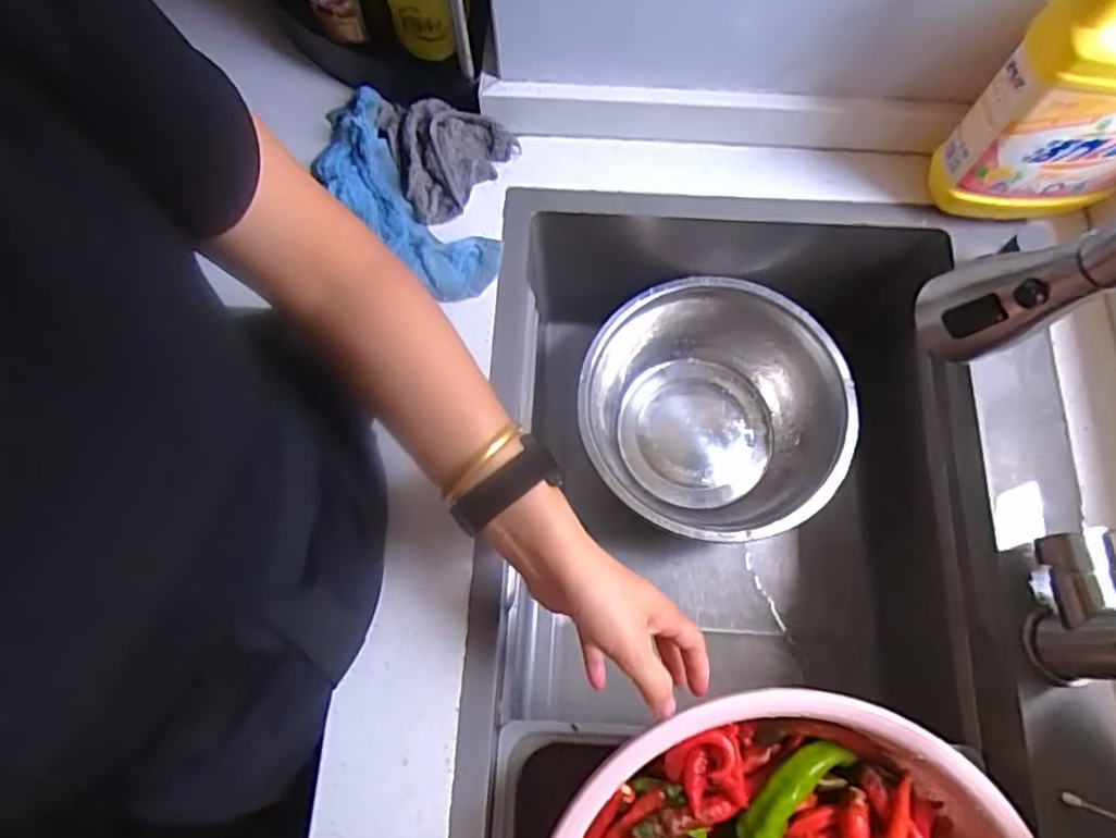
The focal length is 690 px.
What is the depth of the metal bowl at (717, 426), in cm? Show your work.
Edges: (577, 408), (858, 408)
Real span: about 28.2 cm
Apparent span = 858 - 577 = 281 px
Distance from the camera = focal length * real span / apparent span = 690 * 28.2 / 281 = 69.2 cm
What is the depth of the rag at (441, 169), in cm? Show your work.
Edges: (389, 148), (520, 148)
Real span: about 11.3 cm
Apparent span = 520 - 389 = 131 px
Distance from the camera = focal length * real span / apparent span = 690 * 11.3 / 131 = 59.5 cm
